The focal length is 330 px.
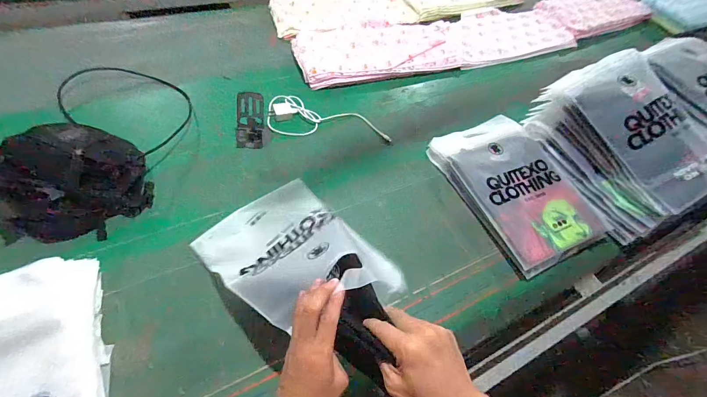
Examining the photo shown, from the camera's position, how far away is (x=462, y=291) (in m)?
0.627

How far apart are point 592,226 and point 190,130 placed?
0.894m

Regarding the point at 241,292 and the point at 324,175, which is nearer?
the point at 241,292

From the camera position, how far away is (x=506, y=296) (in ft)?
2.034

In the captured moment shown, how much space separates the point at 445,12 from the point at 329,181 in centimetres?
90.4

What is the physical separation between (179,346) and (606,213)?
864 mm

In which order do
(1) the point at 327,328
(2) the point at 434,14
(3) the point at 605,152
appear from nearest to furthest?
(1) the point at 327,328 → (3) the point at 605,152 → (2) the point at 434,14

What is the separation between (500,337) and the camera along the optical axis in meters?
0.587

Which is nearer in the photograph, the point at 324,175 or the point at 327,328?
the point at 327,328

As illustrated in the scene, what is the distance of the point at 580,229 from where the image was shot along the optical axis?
665mm

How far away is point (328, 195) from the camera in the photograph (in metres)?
0.691

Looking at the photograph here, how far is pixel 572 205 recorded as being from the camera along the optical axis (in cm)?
69.6

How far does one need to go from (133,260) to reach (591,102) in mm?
944

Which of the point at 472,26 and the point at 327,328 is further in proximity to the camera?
the point at 472,26

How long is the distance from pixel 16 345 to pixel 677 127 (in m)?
1.158

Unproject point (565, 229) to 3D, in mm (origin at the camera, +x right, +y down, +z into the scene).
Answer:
(427, 62, 665)

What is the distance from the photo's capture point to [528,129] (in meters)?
0.804

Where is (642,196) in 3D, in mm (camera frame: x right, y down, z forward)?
(572, -3, 654)

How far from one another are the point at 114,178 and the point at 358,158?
19.64 inches

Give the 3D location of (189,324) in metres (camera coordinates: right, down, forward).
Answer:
(-0.270, 0.209, 0.545)

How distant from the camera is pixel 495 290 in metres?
0.629

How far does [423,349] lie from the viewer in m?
0.337

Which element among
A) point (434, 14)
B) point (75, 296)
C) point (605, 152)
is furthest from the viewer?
point (434, 14)
